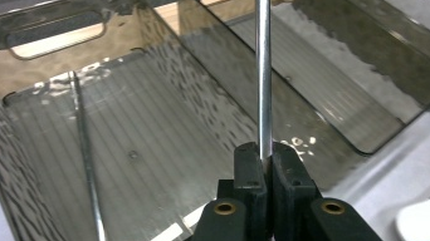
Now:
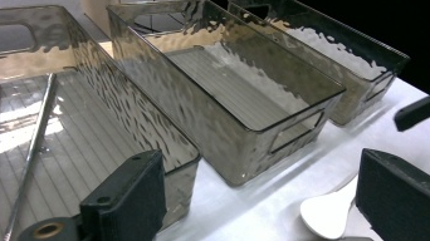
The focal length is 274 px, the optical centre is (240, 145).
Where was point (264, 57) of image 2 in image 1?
[349, 29]
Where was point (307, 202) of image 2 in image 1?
[404, 213]
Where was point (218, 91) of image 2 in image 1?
[292, 69]
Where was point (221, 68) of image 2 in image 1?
[293, 38]
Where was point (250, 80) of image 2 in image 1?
[327, 54]
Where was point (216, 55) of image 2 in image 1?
[287, 21]
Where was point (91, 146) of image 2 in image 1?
[176, 147]
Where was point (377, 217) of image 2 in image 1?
on the gripper
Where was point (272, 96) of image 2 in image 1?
[353, 74]
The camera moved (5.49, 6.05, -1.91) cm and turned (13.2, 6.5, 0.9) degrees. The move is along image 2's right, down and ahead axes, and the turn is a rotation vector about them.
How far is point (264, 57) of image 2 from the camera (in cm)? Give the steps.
In image 1: (349, 29)
Lens distortion: small
Without the rotation = (349, 29) rotated by (-13.2, -6.5, -0.9) degrees = (307, 99)
Shift in x = 307 − 264 = 43 px
Pixels from centre = 307 − 240 = 67 px
Depth = (focal length × move right − pixels from centre × move ahead) ÷ shift = (274 × 5.49 − 67 × (-1.91)) ÷ 43 = (1504.26 − (-127.97)) ÷ 43 = 1632.23 ÷ 43 = 38.0 cm
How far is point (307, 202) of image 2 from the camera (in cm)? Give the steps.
In image 1: (404, 213)
Lens distortion: small
Without the rotation = (404, 213) rotated by (-13.2, -6.5, -0.9) degrees = (377, 276)
Shift in y = 276 − 202 = 74 px
Pixels from centre = 276 − 145 = 131 px
Depth = (focal length × move down − pixels from centre × move ahead) ÷ shift = (274 × 6.05 − 131 × (-1.91)) ÷ 74 = (1657.7 − (-250.21)) ÷ 74 = 1907.91 ÷ 74 = 25.8 cm
